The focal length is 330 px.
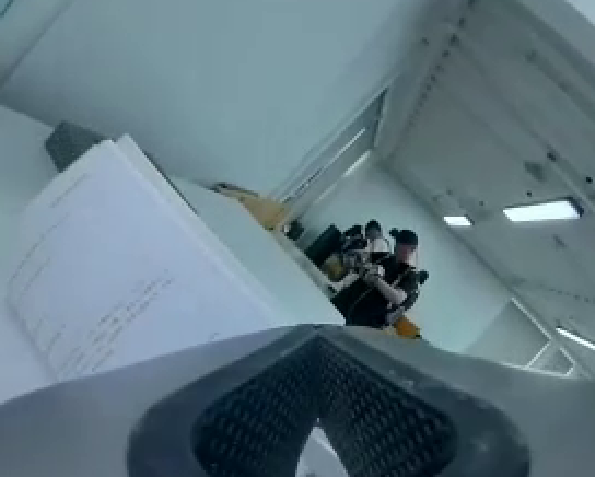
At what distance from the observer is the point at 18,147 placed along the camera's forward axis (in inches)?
14.70

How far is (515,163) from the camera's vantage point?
9.592 feet

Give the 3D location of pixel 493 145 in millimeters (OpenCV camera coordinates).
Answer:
(2047, -904, 3020)

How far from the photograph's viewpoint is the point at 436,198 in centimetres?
485.8

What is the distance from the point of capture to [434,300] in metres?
5.072

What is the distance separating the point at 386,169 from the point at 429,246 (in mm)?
1392

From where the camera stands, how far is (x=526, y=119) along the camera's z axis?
89.32 inches

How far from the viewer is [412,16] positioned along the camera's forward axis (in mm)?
1544

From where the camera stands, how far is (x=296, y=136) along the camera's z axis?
179.1 cm

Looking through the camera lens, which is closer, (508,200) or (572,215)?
(572,215)

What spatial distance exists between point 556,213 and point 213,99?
286.2cm

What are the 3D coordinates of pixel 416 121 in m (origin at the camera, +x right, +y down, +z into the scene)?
(1.597, -1.520, 4.024)

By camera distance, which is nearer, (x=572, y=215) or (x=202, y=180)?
(x=202, y=180)

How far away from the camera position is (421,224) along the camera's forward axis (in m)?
4.964

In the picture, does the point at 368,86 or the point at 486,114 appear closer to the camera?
the point at 368,86

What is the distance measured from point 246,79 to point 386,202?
4292 mm

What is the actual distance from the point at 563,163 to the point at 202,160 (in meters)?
2.848

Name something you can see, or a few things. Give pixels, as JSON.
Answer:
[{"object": "raised sheet", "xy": [127, 259]}]
